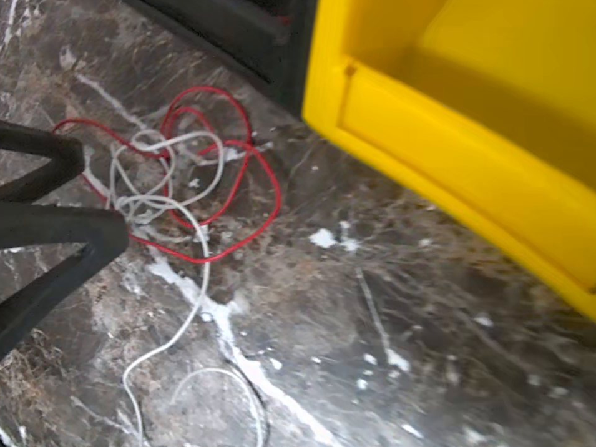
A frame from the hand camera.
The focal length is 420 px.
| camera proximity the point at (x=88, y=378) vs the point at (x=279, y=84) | point at (x=279, y=84) |
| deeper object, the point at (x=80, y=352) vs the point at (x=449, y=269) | point at (x=80, y=352) |
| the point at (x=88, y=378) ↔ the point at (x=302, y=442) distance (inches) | 5 |
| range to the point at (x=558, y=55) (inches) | 7 |
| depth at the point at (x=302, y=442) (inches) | 7 |
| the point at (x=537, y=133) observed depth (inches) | 7 |
